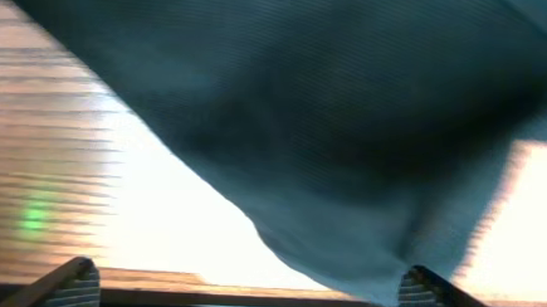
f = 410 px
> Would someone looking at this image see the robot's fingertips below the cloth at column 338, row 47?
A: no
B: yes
B
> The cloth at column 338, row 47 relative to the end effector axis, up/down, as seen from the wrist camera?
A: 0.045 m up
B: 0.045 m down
A
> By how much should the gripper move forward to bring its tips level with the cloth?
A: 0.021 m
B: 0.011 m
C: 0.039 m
C
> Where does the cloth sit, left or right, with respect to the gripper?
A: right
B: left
A
